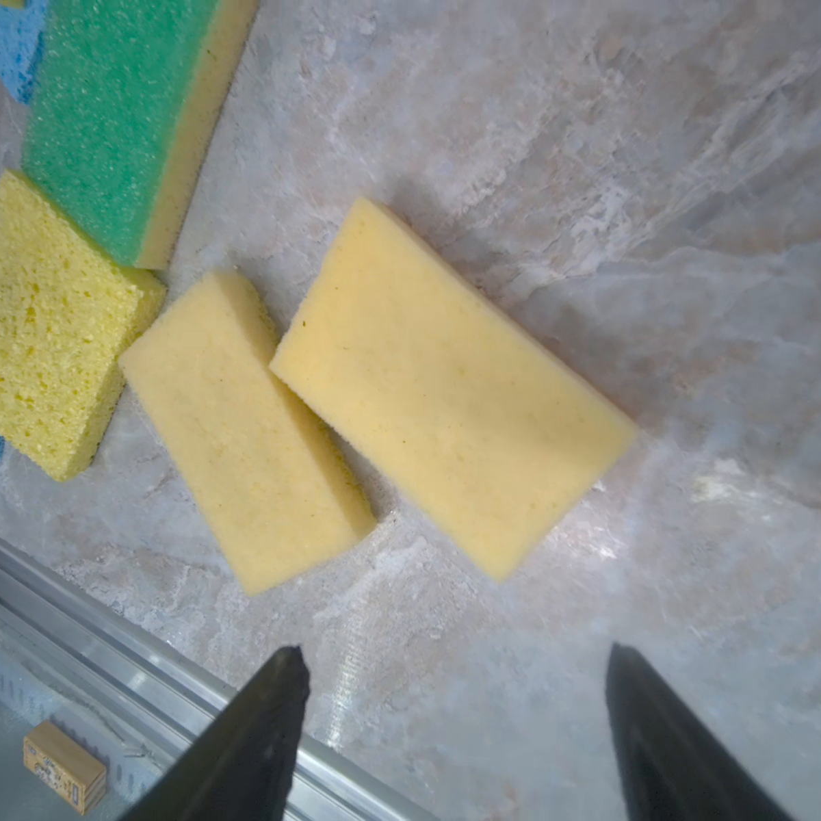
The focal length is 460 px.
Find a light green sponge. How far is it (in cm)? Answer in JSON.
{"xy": [136, 72], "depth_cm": 16.9}
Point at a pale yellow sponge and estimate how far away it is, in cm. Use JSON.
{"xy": [59, 309], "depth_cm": 21.0}
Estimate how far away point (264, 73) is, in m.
0.174
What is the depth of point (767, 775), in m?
0.165
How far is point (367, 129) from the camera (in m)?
0.166
